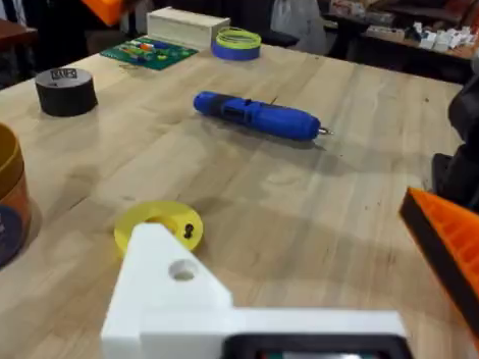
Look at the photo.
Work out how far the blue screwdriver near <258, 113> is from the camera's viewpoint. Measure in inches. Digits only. 22.2
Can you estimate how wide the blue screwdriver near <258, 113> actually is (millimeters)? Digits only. 42
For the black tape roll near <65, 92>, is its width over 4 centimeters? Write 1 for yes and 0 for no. 1
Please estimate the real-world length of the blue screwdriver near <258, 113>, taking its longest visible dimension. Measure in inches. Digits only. 8.3
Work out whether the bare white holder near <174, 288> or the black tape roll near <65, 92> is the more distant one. black tape roll
